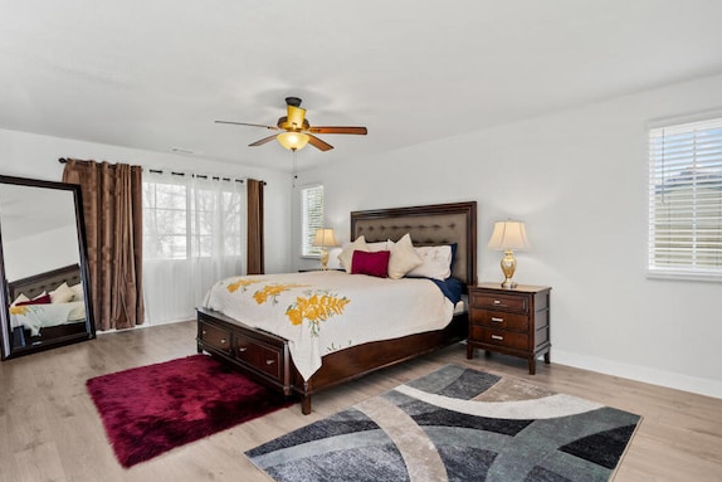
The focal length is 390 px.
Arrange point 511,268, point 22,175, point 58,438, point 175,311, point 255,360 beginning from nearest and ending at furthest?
point 58,438 → point 255,360 → point 511,268 → point 22,175 → point 175,311

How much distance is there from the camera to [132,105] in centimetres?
354

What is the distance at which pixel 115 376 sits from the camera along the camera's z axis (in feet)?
11.2

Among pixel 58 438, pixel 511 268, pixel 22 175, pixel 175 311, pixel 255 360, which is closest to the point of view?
pixel 58 438

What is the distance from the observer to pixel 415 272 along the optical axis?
4.37 meters

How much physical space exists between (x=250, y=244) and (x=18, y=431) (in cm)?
395

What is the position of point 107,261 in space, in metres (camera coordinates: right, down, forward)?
(-3.13, 0.25, 4.91)

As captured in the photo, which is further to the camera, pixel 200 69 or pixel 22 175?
pixel 22 175

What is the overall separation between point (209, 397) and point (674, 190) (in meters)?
3.99

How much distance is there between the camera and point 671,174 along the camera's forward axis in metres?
3.13

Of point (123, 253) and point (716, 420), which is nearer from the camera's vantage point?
point (716, 420)

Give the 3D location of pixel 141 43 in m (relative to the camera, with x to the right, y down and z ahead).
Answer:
(-1.36, -1.23, 2.46)

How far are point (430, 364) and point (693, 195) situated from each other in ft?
8.46

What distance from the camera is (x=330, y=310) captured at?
2.92 metres

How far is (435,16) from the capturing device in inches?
84.6

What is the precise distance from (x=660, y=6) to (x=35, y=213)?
5.77 meters

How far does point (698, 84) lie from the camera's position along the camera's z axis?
2.99m

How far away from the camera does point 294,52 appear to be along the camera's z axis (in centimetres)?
255

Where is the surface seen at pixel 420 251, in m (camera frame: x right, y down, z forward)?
(0.69, 0.12, 4.48)

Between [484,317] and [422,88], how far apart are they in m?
2.17

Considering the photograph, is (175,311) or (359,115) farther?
(175,311)

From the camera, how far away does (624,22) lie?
2182mm

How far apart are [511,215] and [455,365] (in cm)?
164
